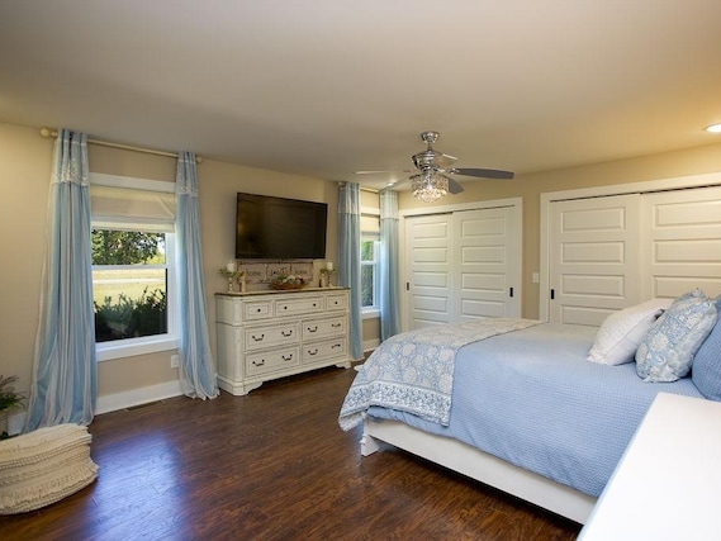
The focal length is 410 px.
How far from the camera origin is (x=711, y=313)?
1.70m

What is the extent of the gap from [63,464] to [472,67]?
315 cm

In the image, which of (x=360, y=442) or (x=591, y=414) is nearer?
(x=591, y=414)

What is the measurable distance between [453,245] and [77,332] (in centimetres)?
419

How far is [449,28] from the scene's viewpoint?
6.06 ft

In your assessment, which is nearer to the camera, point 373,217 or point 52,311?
point 52,311

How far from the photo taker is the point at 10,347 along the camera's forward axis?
322cm

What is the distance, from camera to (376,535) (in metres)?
1.94

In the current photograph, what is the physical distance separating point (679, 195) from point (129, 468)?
497 cm

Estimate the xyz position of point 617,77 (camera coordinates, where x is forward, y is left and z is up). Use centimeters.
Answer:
(232, -148, 111)

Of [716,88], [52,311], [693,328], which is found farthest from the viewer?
[52,311]

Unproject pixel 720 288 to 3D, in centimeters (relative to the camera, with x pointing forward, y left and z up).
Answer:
(359, -323, -16)

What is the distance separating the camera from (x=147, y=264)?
399cm

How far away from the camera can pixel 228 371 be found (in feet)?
13.6

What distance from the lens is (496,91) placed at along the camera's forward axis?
8.27 feet

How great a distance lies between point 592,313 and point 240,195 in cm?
390

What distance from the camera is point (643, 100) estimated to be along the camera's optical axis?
2.62 meters

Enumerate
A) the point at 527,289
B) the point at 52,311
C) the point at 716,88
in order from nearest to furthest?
the point at 716,88
the point at 52,311
the point at 527,289

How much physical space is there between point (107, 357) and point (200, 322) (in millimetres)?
799

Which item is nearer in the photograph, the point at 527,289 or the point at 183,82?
the point at 183,82

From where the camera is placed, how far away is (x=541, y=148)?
147 inches

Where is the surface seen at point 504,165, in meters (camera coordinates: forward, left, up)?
(4.33, -1.54, 1.12)

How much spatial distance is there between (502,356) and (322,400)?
2.08m
